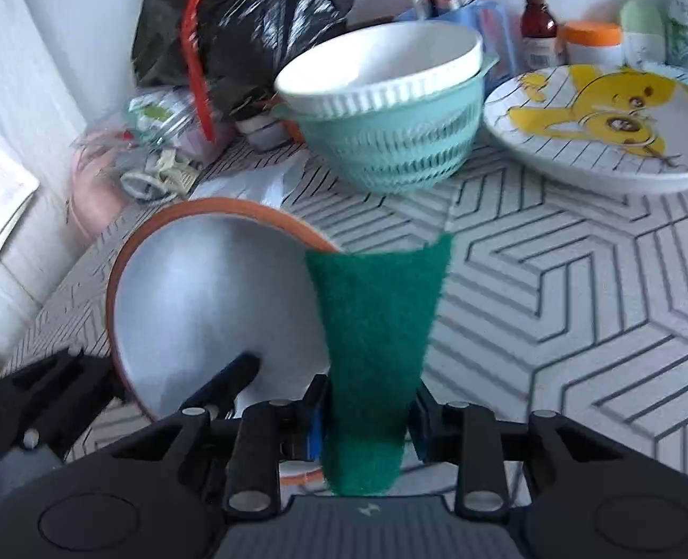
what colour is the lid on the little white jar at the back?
the lid on the jar is orange.
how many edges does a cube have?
a cube has 12 edges.
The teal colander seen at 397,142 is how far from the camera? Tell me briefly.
The teal colander seen at 397,142 sits 220 mm from the camera.
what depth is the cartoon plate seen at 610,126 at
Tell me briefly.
The camera sees the cartoon plate seen at 610,126 at a depth of 239 mm.
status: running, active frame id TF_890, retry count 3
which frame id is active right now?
frame id TF_890
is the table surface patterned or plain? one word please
patterned
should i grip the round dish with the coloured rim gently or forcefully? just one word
gently
